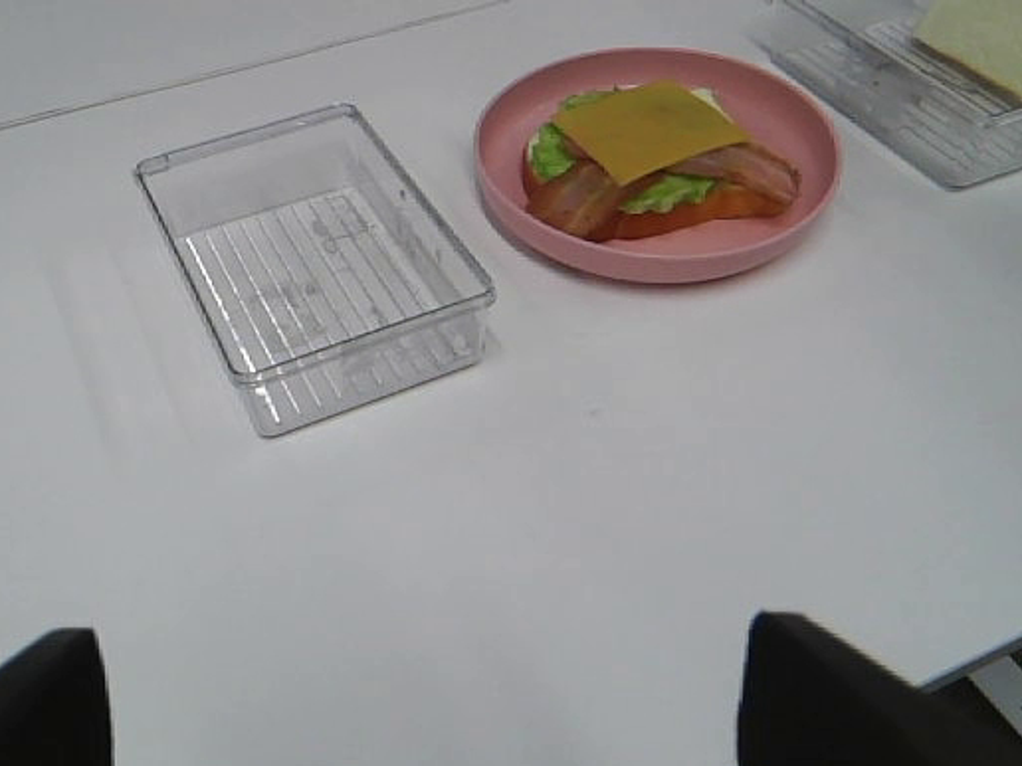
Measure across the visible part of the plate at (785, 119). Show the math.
Physical span ~ 20.2 cm
Opposite edges: (478, 165), (840, 165)
Apparent span = 840 - 478 = 362 px
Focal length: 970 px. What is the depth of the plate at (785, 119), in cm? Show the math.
Distance = focal length * physical span / apparent span = 970 * 20.2 / 362 = 54.1 cm
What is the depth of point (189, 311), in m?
0.532
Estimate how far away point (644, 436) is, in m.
0.460
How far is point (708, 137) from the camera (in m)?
0.552
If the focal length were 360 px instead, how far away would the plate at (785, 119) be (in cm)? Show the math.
Distance = focal length * physical span / apparent span = 360 * 20.2 / 362 = 20.1 cm
